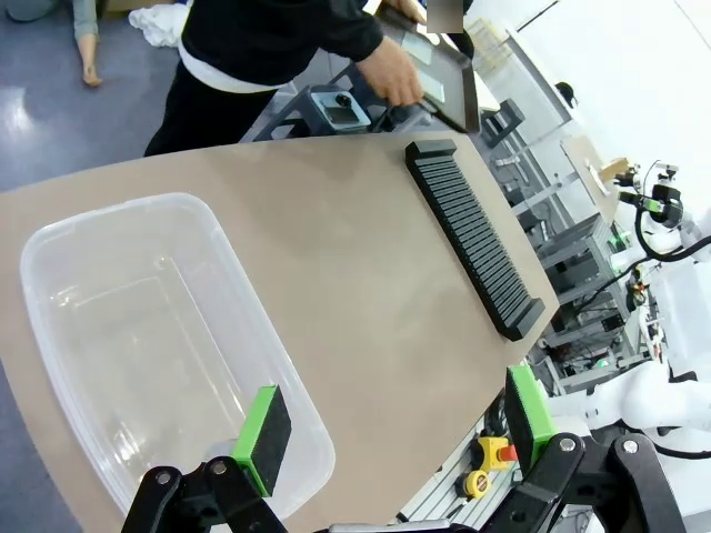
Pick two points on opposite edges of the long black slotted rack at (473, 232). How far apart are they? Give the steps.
True size ≈ 48.1 cm
Edge pixels: (423, 141), (528, 332)
Size in the image = sqrt((528 - 423)^2 + (332 - 141)^2) = 218 px
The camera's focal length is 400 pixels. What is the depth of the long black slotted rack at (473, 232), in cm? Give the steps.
Depth = focal length * true size / size in the image = 400 * 48.1 / 218 = 88.3 cm
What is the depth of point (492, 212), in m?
1.02
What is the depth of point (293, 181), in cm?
63.3
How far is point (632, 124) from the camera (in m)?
3.06
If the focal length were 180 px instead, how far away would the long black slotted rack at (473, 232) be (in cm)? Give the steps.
Depth = focal length * true size / size in the image = 180 * 48.1 / 218 = 39.7 cm
